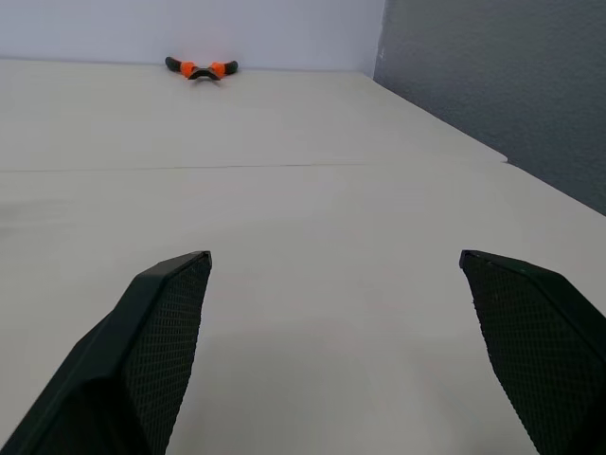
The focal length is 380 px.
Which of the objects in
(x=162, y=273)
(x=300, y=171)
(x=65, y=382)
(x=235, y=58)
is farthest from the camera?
(x=235, y=58)

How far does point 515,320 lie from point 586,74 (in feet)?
1.387

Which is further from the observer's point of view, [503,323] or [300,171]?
[300,171]

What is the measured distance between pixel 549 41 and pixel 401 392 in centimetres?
44.4

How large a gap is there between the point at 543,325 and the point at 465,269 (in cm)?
3.2

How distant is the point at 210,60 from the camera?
2.069ft

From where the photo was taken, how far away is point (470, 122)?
52.7 cm

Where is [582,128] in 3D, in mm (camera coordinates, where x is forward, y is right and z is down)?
(388, 298, -103)

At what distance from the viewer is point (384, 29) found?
678mm

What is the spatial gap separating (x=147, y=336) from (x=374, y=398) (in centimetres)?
9.6

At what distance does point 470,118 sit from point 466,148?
12.1cm

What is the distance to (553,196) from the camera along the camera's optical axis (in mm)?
330

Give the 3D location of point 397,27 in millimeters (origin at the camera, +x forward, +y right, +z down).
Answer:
(646, 172, -345)

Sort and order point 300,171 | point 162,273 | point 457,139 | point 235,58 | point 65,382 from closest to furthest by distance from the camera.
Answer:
point 65,382 < point 162,273 < point 300,171 < point 457,139 < point 235,58

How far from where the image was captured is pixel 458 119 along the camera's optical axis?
54.8 cm

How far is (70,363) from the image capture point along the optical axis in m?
0.059

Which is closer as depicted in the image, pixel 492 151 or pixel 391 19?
pixel 492 151

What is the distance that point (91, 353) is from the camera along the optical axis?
59mm

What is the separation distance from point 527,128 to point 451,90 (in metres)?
0.146

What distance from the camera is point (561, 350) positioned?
6.5cm

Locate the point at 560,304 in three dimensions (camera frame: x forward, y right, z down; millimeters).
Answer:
(67, 47, 14)

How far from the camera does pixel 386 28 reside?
0.672 m

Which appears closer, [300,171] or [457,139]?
[300,171]
